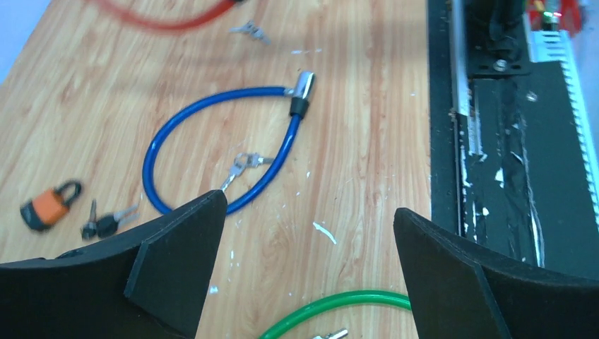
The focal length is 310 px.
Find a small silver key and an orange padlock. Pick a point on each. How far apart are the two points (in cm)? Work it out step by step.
Small silver key: at (240, 164), depth: about 38.0 cm
Orange padlock: at (44, 210), depth: about 38.4 cm
Gap across the image: about 25.9 cm
Depth gap = 38.4 - 38.0 = 0.4 cm
Distance = sqrt(gap across the image^2 + depth gap^2) = sqrt(25.9^2 + 0.4^2) = 25.9 cm
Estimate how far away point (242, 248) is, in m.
0.34
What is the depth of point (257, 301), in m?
0.32
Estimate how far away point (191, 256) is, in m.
0.11
